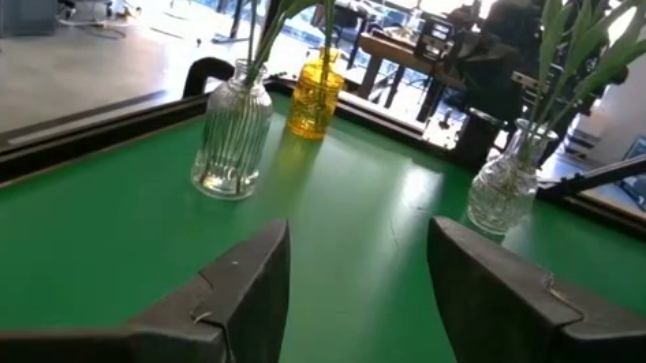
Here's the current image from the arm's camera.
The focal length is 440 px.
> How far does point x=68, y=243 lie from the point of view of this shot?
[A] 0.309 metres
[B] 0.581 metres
[A] 0.309 metres
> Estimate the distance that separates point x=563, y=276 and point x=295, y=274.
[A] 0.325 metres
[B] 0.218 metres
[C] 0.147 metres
[A] 0.325 metres
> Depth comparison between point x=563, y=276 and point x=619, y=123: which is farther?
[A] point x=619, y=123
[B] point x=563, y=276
[A] point x=619, y=123
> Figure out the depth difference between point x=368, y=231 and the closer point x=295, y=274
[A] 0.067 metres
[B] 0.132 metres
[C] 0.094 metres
[C] 0.094 metres
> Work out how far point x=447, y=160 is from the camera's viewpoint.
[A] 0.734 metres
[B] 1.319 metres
[A] 0.734 metres
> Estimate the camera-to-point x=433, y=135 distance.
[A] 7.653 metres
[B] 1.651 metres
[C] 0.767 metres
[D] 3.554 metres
[C] 0.767 metres
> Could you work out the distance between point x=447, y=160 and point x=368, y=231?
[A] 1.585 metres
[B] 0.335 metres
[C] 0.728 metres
[B] 0.335 metres
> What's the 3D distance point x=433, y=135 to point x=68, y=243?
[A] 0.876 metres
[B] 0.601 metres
[B] 0.601 metres
